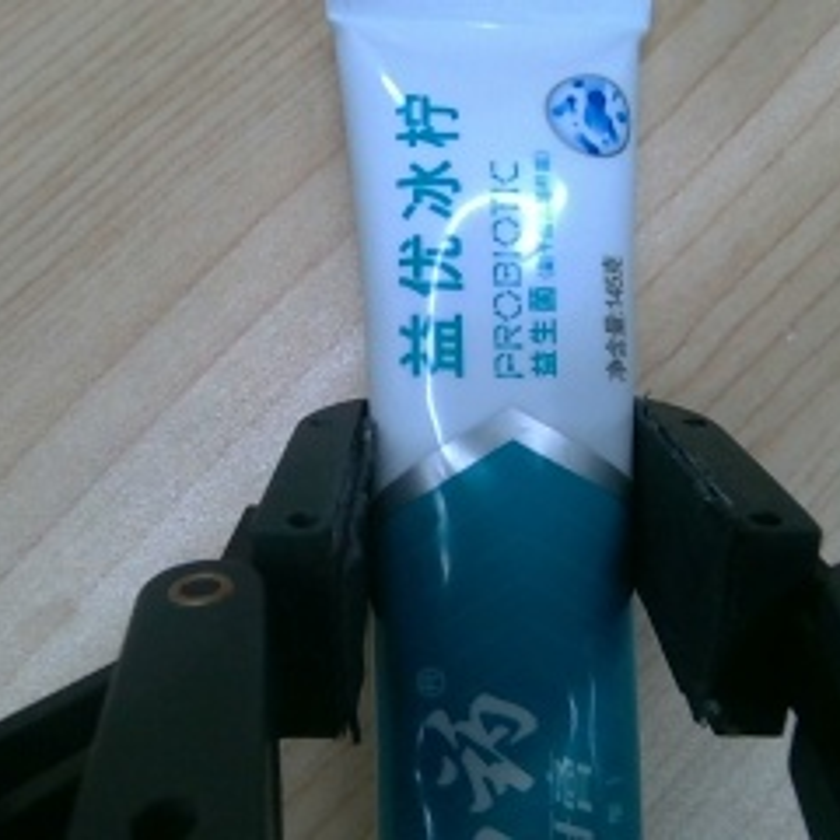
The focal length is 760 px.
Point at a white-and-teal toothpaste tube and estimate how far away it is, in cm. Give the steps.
Position in the image: (488, 85)
Edges: (376, 420), (631, 420)
Size in the image = 631 - 376 = 255 px
Physical size ≈ 2.9 cm
Depth = focal length × physical size / size in the image = 760 × 2.9 / 255 = 8.6 cm
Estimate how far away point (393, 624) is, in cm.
8.2
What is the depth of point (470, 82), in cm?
8.7
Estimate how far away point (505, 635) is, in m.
0.08
